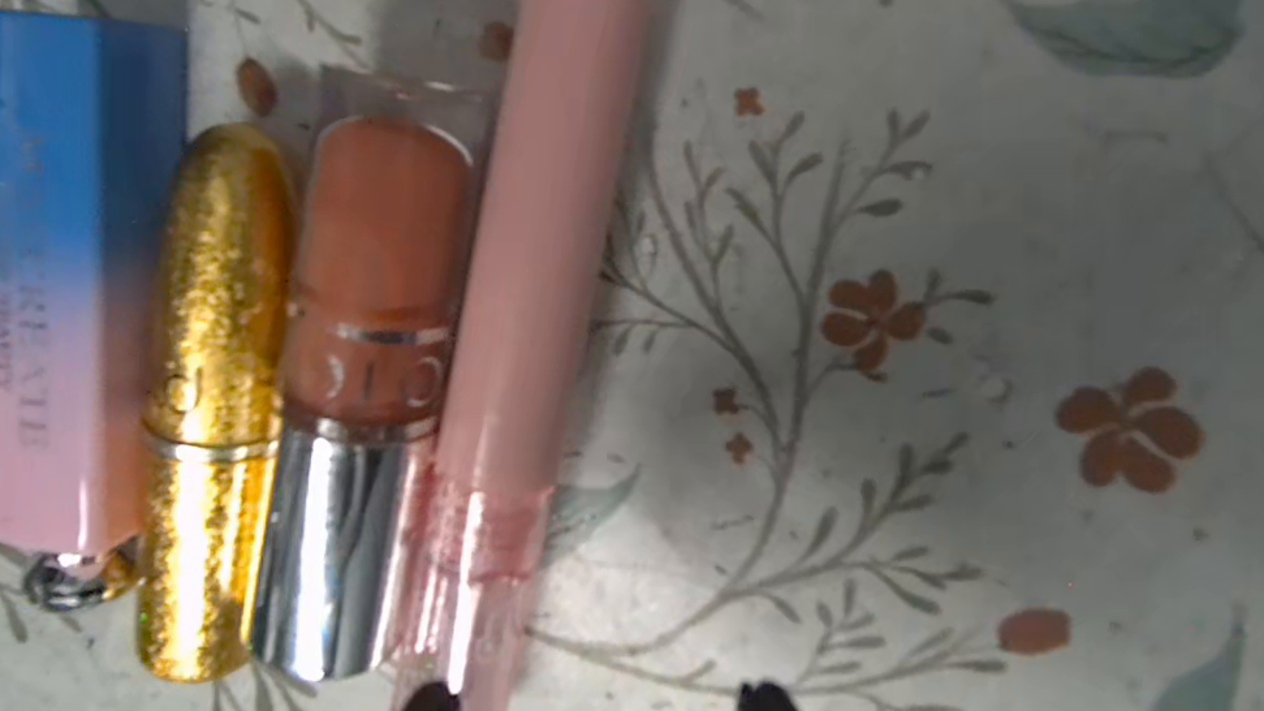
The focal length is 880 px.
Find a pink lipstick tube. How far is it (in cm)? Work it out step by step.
Position in the image: (583, 12)
Edges: (455, 353), (574, 378)
Apparent size = √((574 - 455)² + (378 - 353)²) = 122 px
True size ≈ 1.6 cm
Depth = focal length · true size / apparent size = 880 · 1.6 / 122 = 11.5 cm
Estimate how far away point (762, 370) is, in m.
0.12
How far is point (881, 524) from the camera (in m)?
0.12
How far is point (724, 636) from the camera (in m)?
0.13
